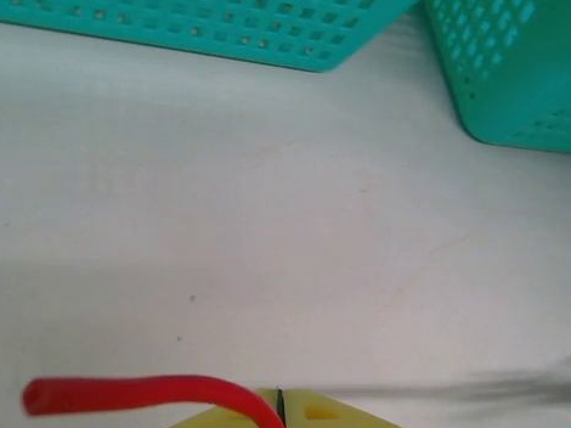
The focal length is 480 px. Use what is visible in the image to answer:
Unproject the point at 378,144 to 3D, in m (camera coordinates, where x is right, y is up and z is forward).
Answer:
(0.048, 0.036, 0.251)

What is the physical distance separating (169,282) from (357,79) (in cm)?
15.7

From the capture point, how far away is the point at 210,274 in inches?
7.44

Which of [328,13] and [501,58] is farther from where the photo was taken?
[501,58]

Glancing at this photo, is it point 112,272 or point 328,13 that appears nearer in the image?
point 112,272

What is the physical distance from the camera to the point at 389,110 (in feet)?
0.871

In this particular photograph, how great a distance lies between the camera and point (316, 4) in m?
0.200

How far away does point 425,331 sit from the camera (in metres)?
0.208

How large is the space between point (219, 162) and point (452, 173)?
127 millimetres

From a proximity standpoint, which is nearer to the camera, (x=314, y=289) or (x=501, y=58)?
(x=314, y=289)

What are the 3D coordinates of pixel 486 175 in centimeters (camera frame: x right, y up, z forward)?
(11.1, 2.1, 26.6)

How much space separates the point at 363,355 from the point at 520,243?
4.53 inches

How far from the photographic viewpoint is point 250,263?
0.197 metres

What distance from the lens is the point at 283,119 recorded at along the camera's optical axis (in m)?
0.238

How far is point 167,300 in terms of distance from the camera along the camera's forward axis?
17.9cm

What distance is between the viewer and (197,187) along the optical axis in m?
0.205

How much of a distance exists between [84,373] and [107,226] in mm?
56

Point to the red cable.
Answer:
(135, 394)
